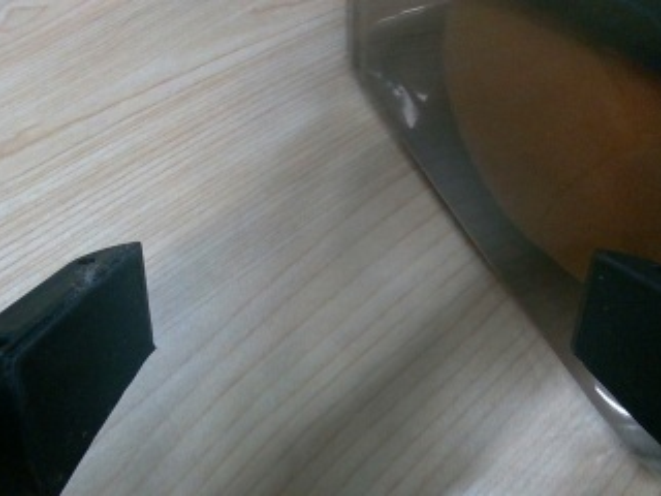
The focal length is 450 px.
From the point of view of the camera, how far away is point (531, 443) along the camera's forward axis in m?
0.129

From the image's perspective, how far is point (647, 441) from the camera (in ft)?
0.430

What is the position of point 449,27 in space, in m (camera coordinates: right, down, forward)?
(0.051, -0.094, 0.191)

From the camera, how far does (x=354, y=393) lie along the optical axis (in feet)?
0.431

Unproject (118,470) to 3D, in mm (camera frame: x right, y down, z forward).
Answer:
(-58, 61, 120)

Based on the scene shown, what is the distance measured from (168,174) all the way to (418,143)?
91mm

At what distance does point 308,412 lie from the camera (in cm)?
12.9

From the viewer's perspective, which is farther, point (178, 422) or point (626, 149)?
point (626, 149)

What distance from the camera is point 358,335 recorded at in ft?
0.454

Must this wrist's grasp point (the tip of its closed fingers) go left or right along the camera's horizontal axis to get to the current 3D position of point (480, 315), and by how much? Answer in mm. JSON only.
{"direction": "right", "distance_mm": 40}

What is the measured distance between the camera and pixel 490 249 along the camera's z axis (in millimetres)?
152

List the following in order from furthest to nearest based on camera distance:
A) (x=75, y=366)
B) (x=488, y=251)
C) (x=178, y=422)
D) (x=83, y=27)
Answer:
(x=83, y=27)
(x=488, y=251)
(x=178, y=422)
(x=75, y=366)

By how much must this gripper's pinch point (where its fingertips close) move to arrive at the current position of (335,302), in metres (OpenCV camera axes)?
(-0.005, 0.010, 0.028)

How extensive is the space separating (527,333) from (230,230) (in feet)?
0.332

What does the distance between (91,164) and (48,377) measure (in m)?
0.115

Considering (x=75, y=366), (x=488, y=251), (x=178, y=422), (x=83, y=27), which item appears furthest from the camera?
(x=83, y=27)

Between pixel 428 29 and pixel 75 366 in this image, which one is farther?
pixel 428 29

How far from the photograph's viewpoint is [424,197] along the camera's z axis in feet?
0.520

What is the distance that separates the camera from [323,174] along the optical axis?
6.29 inches

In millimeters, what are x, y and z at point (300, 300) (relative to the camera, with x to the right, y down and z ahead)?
(-9, 17, 142)

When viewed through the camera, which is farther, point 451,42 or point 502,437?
point 451,42

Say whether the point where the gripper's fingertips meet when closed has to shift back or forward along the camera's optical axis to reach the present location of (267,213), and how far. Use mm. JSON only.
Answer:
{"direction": "forward", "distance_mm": 39}

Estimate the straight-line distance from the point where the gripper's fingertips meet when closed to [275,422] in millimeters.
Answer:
50

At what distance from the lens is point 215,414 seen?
0.418 ft

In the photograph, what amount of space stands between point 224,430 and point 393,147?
0.364ft

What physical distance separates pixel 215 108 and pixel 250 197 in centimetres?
4.1

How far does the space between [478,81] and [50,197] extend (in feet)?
0.542
